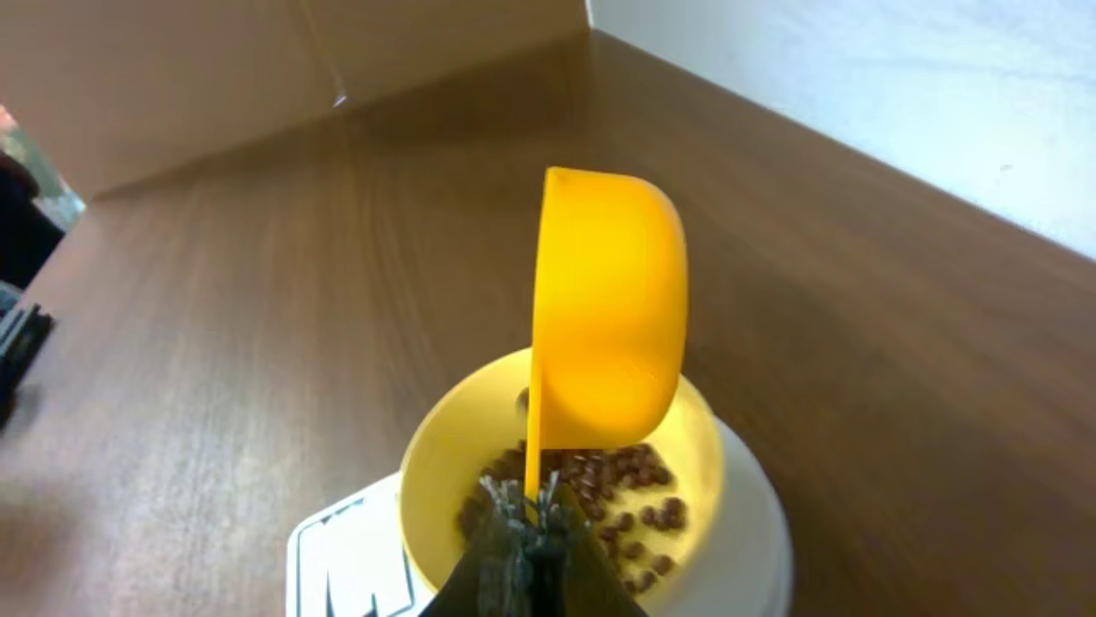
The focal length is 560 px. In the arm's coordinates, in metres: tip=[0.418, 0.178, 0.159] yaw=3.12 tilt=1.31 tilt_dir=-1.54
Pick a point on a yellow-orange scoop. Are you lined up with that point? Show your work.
Yellow-orange scoop: at (610, 297)
Spot straight below the gripper: below the image
Gap right in the image ≈ 0.016 m
Gap up in the image ≈ 0.028 m
Image right, in the arm's axes = (cos(yaw), sin(yaw)) = (cos(3.12), sin(3.12)) = (-1.000, 0.022)
Image up, in the arm's axes = (-sin(yaw), cos(yaw)) = (-0.022, -1.000)
Move = gap right * image right + gap up * image up = 0.016 * (-1.000, 0.022) + 0.028 * (-0.022, -1.000) = (-0.017, -0.028) m
Goal = tip + move = (0.418, 0.178) + (-0.017, -0.028) = (0.401, 0.150) m
Distance to move = sqrt((-0.017)^2 + (-0.028)^2) = 0.033 m
Lined up (within 0.02 m)? 0.033 >= 0.02, so no
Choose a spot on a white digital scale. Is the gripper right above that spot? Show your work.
White digital scale: at (351, 580)
Spot straight below the gripper: below the image
Gap right in the image ≈ -0.119 m
Gap up in the image ≈ 0.063 m
Image right, in the arm's axes = (cos(yaw), sin(yaw)) = (cos(3.12), sin(3.12)) = (-1.000, 0.022)
Image up, in the arm's axes = (-sin(yaw), cos(yaw)) = (-0.022, -1.000)
Move = gap right * image right + gap up * image up = -0.119 * (-1.000, 0.022) + 0.063 * (-0.022, -1.000) = (0.118, -0.066) m
Goal = tip + move = (0.418, 0.178) + (0.118, -0.066) = (0.536, 0.112) m
Distance to move = sqrt(0.118^2 + (-0.066)^2) = 0.135 m
Lined up (within 0.02 m)? 0.135 >= 0.02, so no
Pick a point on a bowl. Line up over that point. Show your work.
Bowl: at (473, 425)
Spot straight below the gripper: below the image
Gap right in the image ≈ -0.050 m
Gap up in the image ≈ 0.103 m
Image right, in the arm's axes = (cos(yaw), sin(yaw)) = (cos(3.12), sin(3.12)) = (-1.000, 0.022)
Image up, in the arm's axes = (-sin(yaw), cos(yaw)) = (-0.022, -1.000)
Move = gap right * image right + gap up * image up = -0.050 * (-1.000, 0.022) + 0.103 * (-0.022, -1.000) = (0.048, -0.104) m
Goal = tip + move = (0.418, 0.178) + (0.048, -0.104) = (0.466, 0.074) m
Distance to move = sqrt(0.048^2 + (-0.104)^2) = 0.115 m
Lined up already (within 0.02 m)? 0.115 >= 0.02, so no
